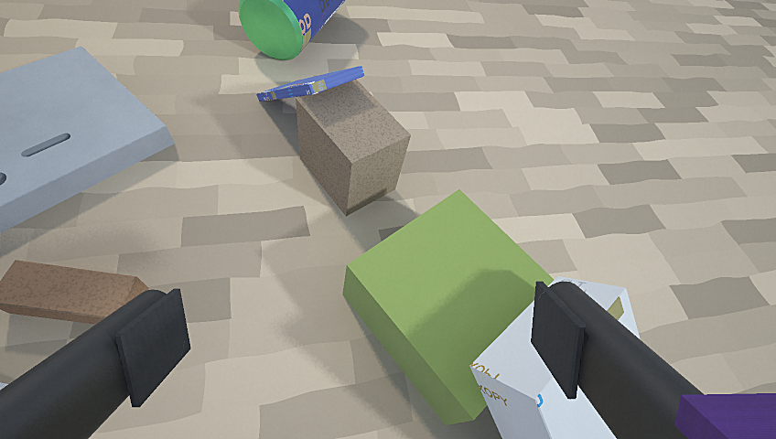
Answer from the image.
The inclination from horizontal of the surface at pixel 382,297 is 1°.
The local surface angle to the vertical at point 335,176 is 0°.
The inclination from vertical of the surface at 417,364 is 0°.
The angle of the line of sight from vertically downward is 33°.
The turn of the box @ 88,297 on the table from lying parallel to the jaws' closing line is 6°.
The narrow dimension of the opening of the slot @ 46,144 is 7 millimetres.
